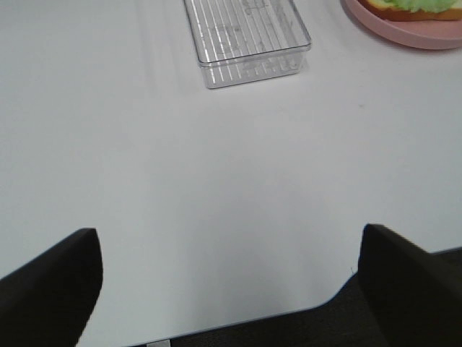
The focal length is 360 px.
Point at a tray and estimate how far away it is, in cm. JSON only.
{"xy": [247, 40], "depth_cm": 47.6}
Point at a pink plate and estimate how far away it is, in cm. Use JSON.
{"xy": [424, 34], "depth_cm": 46.9}
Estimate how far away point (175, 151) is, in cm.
39.4
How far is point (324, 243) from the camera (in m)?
0.342
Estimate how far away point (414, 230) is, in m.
0.348
